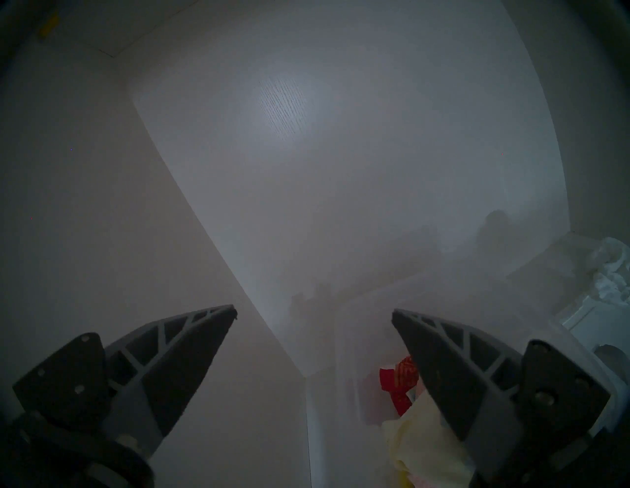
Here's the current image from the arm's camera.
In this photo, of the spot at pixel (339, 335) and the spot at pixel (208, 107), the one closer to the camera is the spot at pixel (208, 107).
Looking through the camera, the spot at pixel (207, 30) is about 16.1 inches away.
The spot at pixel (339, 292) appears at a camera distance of 23.5 inches.
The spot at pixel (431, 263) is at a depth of 23.6 inches.
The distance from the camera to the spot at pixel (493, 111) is 19.8 inches.
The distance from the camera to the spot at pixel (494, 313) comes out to 21.6 inches.
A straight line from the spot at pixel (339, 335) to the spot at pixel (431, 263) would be 12.0 inches long.
